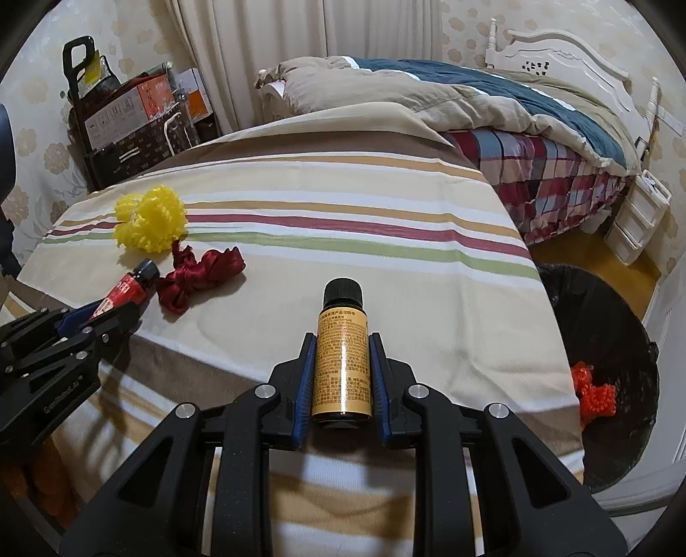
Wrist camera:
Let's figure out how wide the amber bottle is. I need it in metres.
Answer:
0.022 m
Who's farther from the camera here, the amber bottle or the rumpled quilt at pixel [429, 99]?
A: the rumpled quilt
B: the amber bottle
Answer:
A
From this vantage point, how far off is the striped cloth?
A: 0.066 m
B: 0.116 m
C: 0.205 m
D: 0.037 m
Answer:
C
